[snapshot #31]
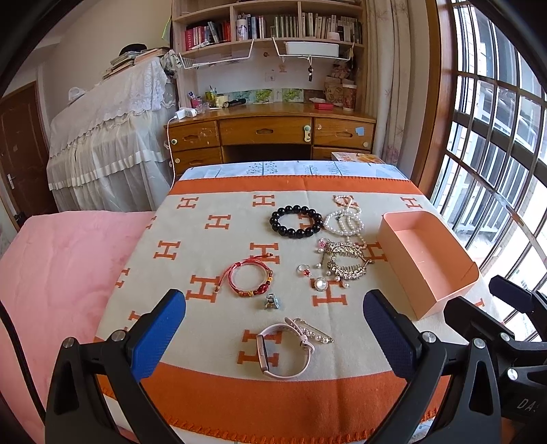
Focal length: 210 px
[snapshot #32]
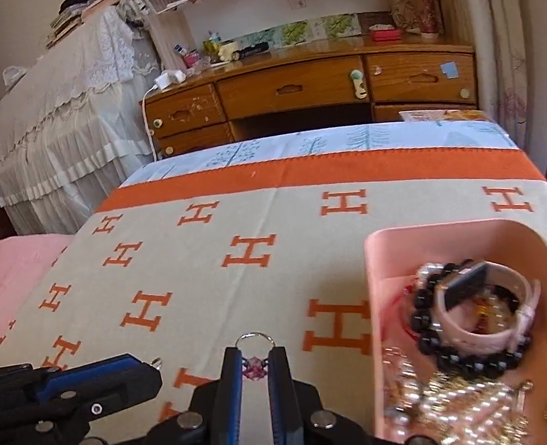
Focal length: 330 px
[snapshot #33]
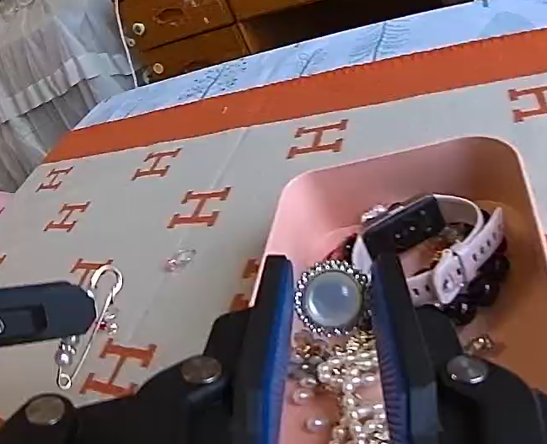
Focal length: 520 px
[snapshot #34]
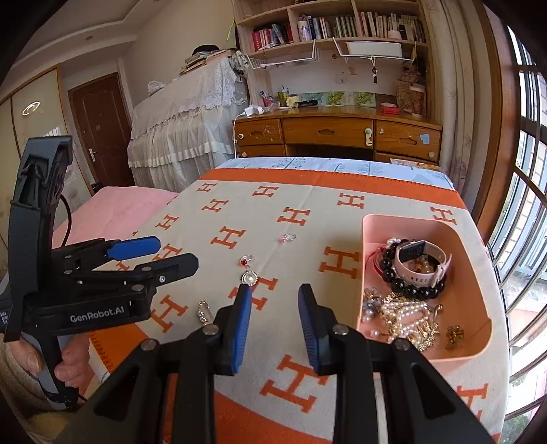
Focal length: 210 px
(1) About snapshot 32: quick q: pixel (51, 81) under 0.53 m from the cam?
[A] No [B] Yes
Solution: A
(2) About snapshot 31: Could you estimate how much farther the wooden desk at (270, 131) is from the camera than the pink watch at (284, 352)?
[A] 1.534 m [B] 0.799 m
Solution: B
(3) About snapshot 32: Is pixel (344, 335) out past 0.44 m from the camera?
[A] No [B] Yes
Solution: A
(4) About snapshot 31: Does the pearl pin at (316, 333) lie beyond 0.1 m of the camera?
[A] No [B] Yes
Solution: B
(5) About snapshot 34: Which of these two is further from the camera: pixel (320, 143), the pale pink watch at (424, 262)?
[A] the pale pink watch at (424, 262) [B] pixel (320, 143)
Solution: B
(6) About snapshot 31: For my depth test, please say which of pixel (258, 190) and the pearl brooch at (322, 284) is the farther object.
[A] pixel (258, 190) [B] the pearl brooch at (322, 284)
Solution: A
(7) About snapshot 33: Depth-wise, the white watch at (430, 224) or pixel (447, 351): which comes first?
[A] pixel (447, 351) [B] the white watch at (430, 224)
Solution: A
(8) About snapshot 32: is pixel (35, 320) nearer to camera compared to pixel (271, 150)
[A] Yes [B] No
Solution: A
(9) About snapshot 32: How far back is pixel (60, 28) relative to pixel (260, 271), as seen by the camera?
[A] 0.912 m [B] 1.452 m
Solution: A
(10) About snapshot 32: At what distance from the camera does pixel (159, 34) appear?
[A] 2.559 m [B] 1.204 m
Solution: B
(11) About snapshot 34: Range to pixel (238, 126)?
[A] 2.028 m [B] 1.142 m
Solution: B
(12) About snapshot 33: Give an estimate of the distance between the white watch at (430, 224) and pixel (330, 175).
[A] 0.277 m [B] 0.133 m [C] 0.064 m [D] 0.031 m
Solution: C
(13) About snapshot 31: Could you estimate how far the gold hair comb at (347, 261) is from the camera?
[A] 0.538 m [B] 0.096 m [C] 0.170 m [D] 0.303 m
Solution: D
